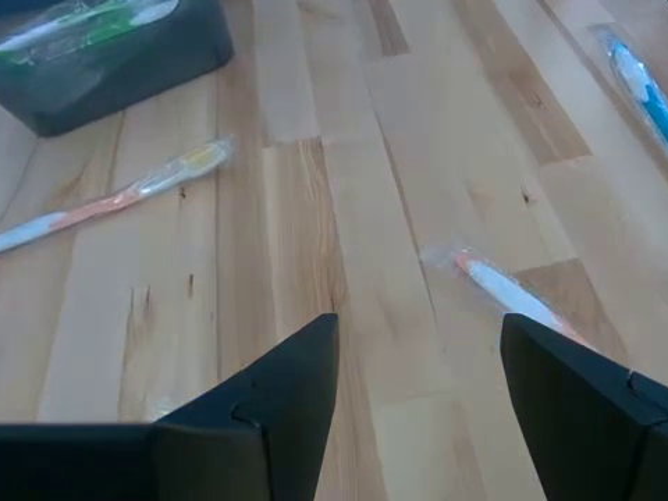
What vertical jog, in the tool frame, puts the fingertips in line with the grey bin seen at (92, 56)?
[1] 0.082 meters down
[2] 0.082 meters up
[2]

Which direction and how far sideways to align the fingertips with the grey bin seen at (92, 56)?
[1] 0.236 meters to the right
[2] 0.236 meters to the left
[2]

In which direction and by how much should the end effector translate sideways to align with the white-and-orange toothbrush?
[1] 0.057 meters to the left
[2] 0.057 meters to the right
[2]

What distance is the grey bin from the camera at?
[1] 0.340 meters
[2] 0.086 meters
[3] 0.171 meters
[1]

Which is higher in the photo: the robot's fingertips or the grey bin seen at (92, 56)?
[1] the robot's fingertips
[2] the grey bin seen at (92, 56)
[2]

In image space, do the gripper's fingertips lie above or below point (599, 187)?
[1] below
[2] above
[1]

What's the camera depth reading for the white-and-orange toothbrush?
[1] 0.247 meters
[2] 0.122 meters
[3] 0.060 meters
[1]

